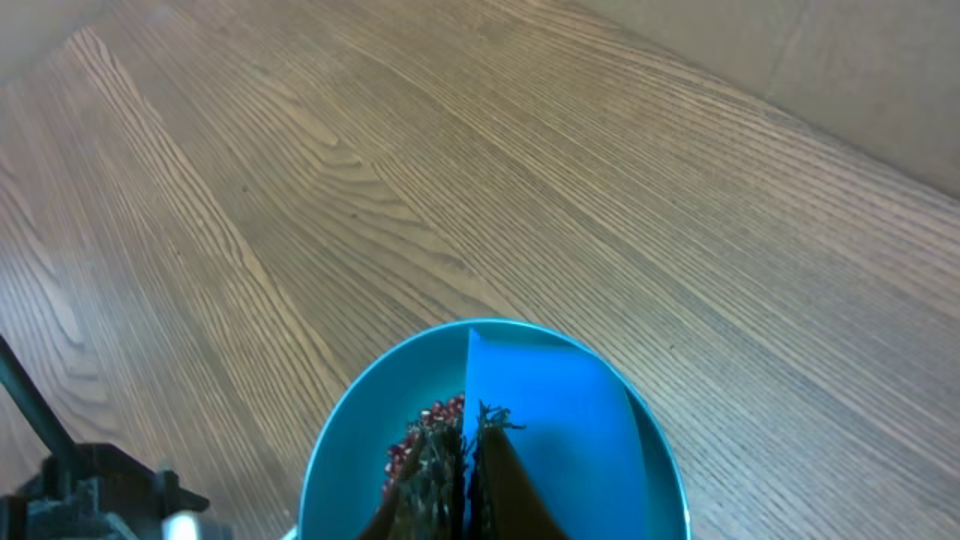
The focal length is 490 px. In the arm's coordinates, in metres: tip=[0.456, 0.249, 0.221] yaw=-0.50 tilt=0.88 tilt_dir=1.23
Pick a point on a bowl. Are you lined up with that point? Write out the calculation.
Bowl: at (414, 375)
Spot straight below the gripper: (546, 479)
Gap right in the image ~ -0.063 m
Gap up in the image ~ 0.050 m
Image right, in the arm's axes = (cos(yaw), sin(yaw)) = (cos(-0.50), sin(-0.50)) = (0.878, -0.479)
Image up, in the arm's axes = (-sin(yaw), cos(yaw)) = (0.479, 0.878)
Move = gap right * image right + gap up * image up = -0.063 * (0.878, -0.479) + 0.050 * (0.479, 0.878) = (-0.031, 0.074) m
Goal = tip + move = (0.456, 0.249) + (-0.031, 0.074) = (0.425, 0.323) m
Length of the move = sqrt((-0.031)**2 + 0.074**2) = 0.080 m
Lined up (within 0.02 m)? 0.080 >= 0.02, so no
